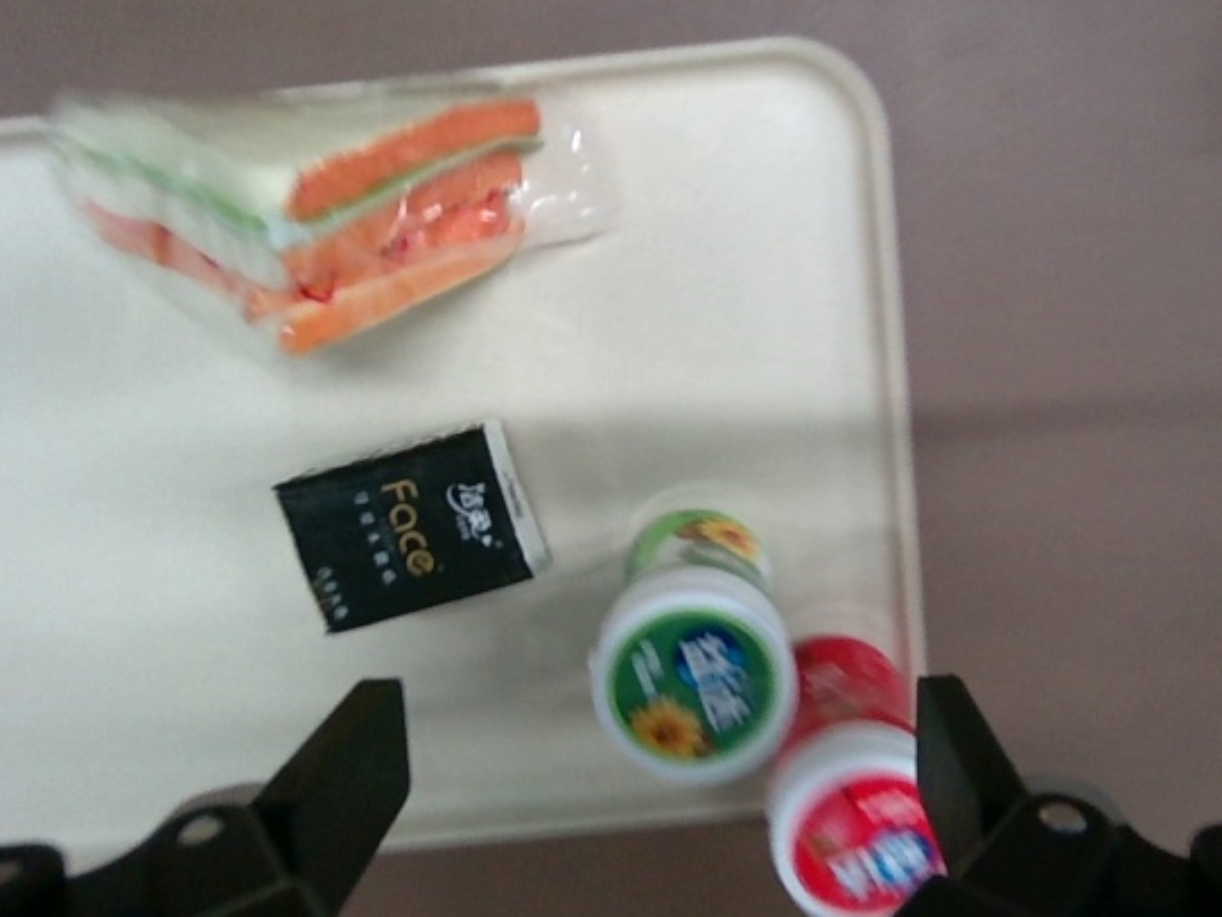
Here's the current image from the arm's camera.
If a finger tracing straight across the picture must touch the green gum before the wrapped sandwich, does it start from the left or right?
right
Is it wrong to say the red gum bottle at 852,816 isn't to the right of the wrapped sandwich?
yes
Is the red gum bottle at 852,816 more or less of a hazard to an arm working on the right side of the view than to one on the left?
more
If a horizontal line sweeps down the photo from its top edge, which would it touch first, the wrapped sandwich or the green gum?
the wrapped sandwich
